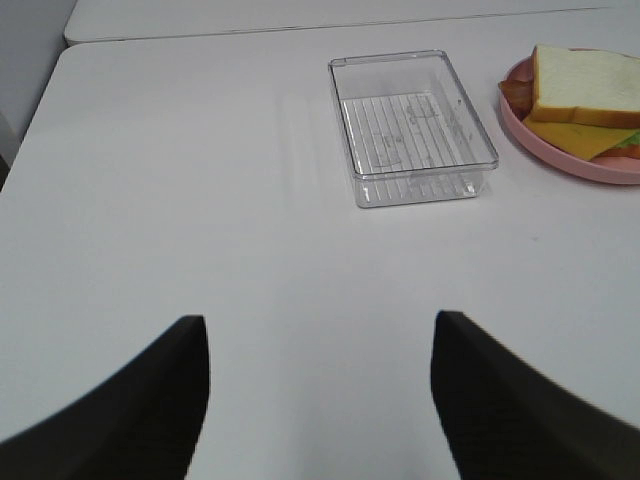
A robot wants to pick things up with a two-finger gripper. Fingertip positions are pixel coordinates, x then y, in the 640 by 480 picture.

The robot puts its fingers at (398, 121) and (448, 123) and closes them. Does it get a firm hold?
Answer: No

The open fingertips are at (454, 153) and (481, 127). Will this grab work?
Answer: No

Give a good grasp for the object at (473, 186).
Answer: [[431, 112], [480, 112]]

